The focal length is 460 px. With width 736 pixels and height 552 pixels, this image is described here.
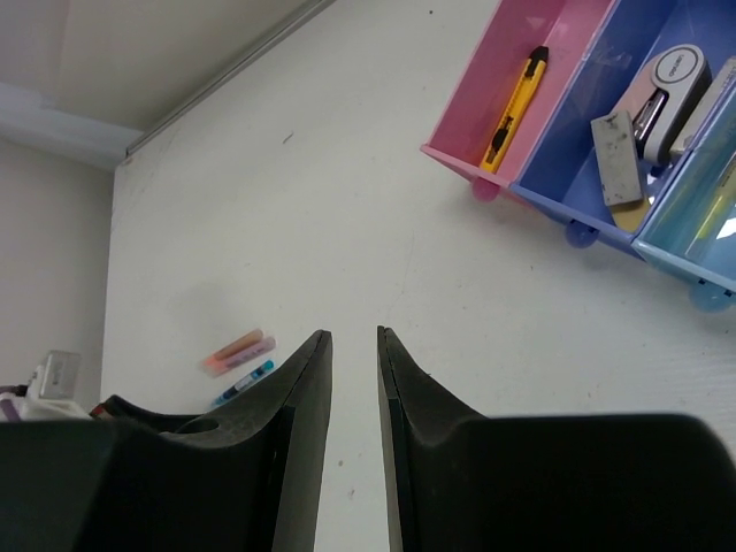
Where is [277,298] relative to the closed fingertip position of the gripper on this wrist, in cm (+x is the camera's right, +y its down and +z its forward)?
(-9.5, 0.2, 34.6)

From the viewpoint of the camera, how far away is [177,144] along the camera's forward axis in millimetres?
696

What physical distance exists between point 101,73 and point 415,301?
617 millimetres

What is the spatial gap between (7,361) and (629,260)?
0.854 metres

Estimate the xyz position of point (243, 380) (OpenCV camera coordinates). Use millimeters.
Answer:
(-142, 112, 506)

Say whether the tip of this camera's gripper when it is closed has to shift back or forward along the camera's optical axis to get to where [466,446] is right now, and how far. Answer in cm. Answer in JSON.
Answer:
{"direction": "back", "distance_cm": 10.9}

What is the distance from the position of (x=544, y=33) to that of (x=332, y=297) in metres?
0.281

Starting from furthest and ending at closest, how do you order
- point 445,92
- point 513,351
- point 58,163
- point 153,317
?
point 58,163 → point 153,317 → point 445,92 → point 513,351

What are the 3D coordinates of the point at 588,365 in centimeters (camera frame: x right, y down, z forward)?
(14.2, 5.6, 29.4)

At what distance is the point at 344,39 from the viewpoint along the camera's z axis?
48.8 cm

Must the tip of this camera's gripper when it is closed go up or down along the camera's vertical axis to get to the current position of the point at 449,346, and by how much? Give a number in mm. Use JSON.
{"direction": "down", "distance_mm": 34}

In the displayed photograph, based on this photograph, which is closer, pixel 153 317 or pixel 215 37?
pixel 215 37

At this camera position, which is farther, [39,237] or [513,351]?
[39,237]

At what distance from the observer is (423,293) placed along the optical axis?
0.381 metres

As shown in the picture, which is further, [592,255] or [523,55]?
[523,55]

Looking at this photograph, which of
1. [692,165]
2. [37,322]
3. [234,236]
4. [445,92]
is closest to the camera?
[692,165]

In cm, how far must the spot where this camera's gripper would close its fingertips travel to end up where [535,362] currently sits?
20.9

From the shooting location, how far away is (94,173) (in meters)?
0.881

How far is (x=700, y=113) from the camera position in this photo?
0.244 metres

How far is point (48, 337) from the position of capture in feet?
2.468

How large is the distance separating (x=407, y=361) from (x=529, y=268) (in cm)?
24.2

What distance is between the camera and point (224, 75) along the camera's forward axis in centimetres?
64.0

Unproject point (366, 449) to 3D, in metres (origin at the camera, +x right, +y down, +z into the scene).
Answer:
(-0.004, 0.148, 0.395)

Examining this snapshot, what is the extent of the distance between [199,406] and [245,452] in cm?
55.0

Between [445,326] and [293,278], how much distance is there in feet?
0.621

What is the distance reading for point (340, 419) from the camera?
1.365 ft

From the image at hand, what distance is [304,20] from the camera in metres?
0.543
